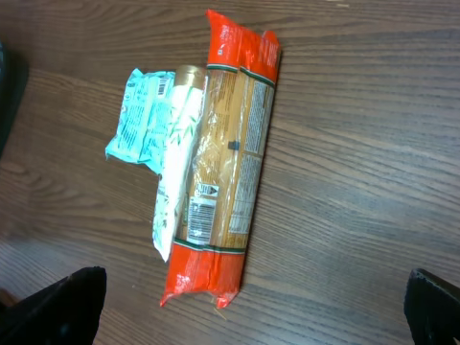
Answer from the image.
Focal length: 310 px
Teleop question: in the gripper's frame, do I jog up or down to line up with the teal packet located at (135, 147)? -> Down.
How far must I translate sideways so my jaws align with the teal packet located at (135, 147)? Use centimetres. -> 14.5 centimeters to the left.
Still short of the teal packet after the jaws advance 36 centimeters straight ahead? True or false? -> False.
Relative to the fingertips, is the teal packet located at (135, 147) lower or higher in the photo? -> Higher.
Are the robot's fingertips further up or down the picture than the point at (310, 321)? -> Up.
